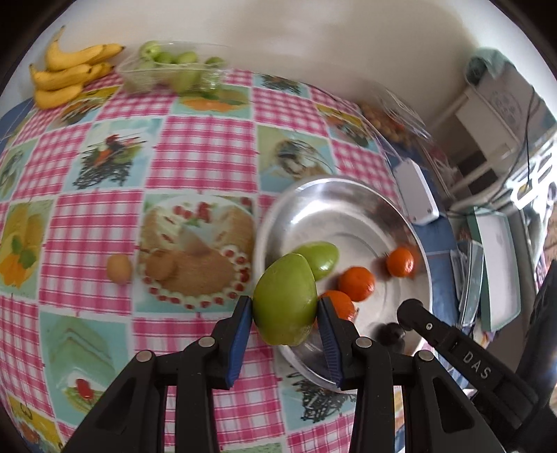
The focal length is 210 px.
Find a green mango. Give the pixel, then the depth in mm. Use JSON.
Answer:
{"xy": [285, 299], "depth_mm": 106}

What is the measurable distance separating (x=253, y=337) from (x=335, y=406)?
0.375 ft

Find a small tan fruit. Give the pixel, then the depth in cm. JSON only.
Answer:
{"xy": [119, 267], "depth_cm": 13.4}

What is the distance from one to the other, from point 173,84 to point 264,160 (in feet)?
0.64

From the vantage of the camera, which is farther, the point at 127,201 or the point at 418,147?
the point at 418,147

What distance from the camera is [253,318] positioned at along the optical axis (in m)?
0.12

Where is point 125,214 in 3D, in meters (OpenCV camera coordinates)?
(-0.151, -0.029, 0.164)

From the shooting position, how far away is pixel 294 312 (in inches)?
4.13

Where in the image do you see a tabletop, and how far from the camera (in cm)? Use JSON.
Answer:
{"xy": [209, 139], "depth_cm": 22.7}

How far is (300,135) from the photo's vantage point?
11.11 inches

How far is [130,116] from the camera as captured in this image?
0.646 feet

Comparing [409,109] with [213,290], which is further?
[409,109]

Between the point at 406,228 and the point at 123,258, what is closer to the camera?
the point at 123,258

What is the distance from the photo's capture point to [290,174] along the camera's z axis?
0.819ft

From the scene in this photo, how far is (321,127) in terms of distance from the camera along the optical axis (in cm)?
30.8

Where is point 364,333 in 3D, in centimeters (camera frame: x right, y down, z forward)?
(9.1, 9.7, 20.8)

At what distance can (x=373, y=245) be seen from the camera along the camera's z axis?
0.26 meters

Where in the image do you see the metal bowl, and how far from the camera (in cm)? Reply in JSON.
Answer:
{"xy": [334, 195], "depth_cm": 23.9}

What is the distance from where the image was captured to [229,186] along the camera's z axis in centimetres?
21.5

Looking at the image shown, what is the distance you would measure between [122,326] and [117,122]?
10.10 inches

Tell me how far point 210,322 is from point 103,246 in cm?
12.4
